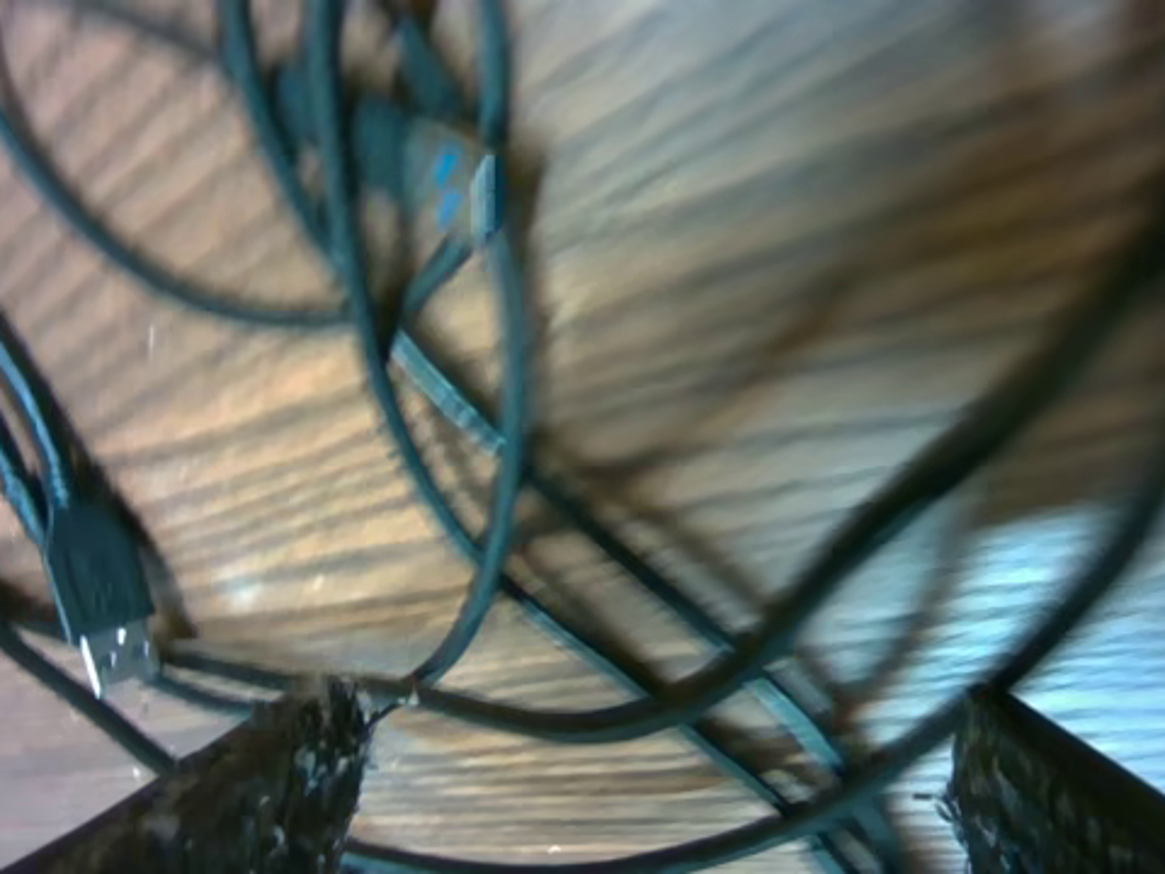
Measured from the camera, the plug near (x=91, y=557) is 166 mm away.
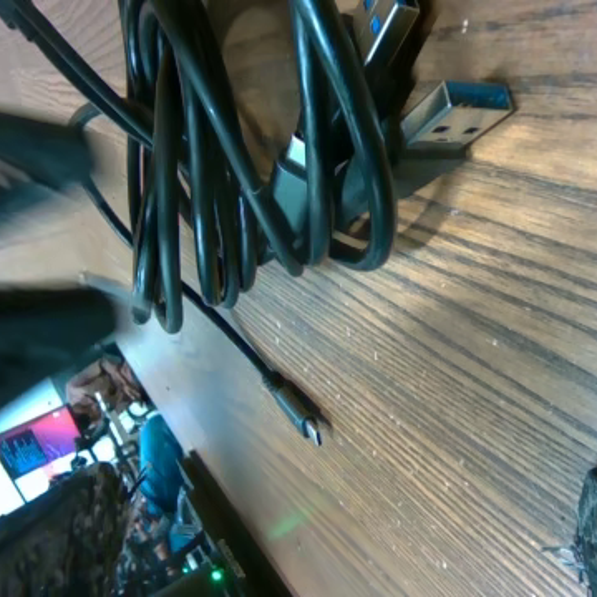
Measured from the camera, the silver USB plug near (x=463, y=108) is 78 mm away.
